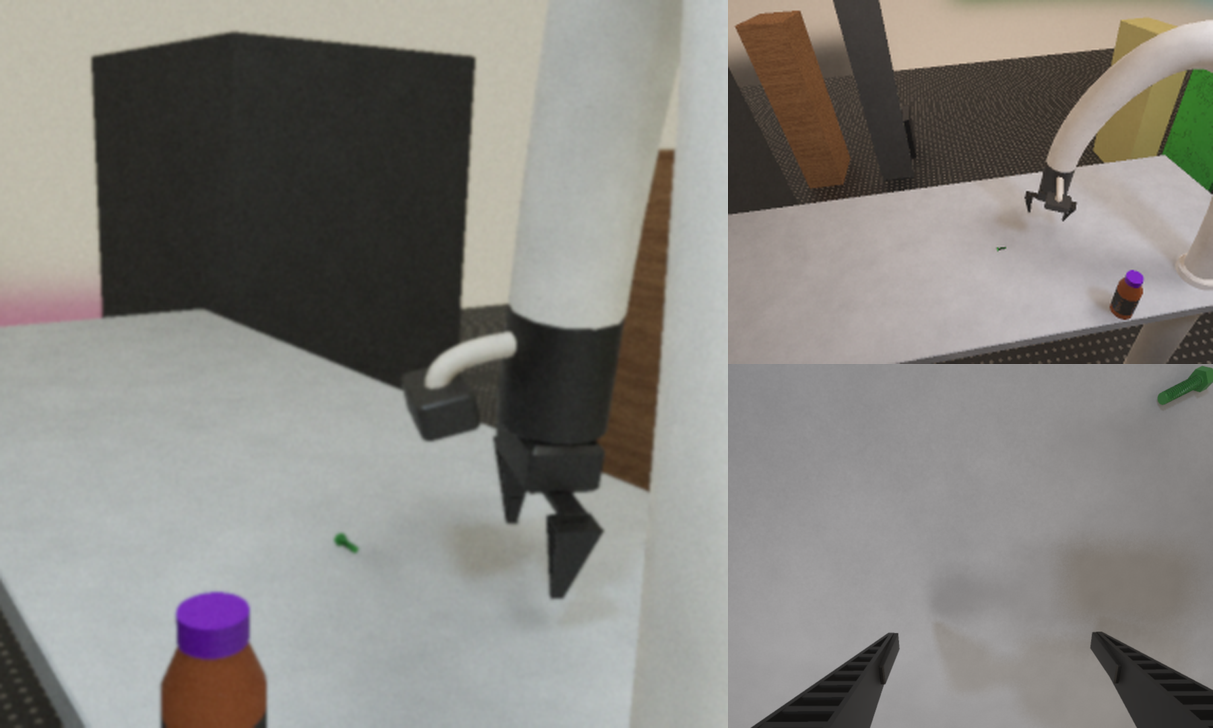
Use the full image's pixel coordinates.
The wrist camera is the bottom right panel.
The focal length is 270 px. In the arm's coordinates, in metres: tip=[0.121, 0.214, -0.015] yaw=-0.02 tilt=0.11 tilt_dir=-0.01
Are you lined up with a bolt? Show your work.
Bolt: at (1191, 383)
Spot straight below the gripper: (982, 602)
Offset right in the picture ≈ 0.097 m
Offset up in the picture ≈ 0.110 m
Picture right, in the arm's axes = (cos(yaw), sin(yaw)) = (cos(-0.02), sin(-0.02)) = (1.000, -0.020)
Picture up, in the arm's axes = (-sin(yaw), cos(yaw)) = (0.020, 1.000)
Move = offset right × picture right + offset up × picture up = 0.097 × (1.000, -0.020) + 0.110 × (0.020, 1.000) = (0.099, 0.108) m
Target = tip + move = (0.121, 0.214) + (0.099, 0.108) = (0.220, 0.322) m
Length of the move = √(0.099² + 0.108²) = 0.147 m
Lined up (within 0.02 m)? 0.147 ≥ 0.02, so no
